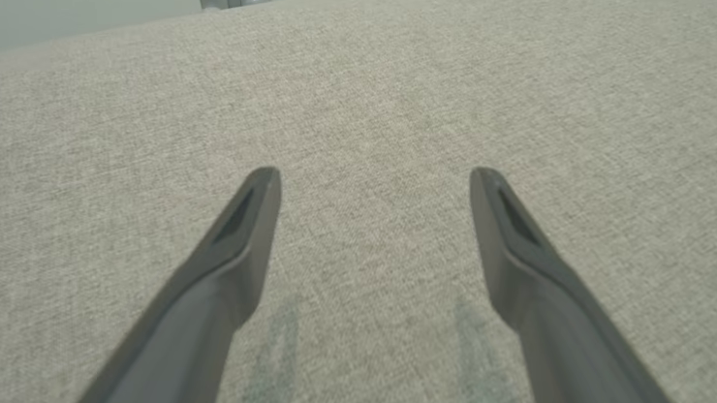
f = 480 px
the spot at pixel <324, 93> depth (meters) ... 0.203
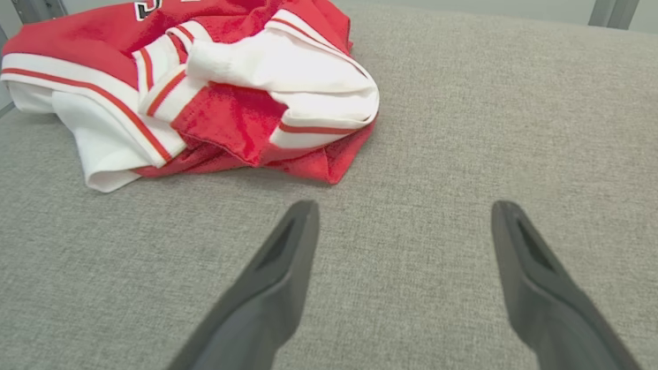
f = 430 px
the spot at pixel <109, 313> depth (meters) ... 0.183
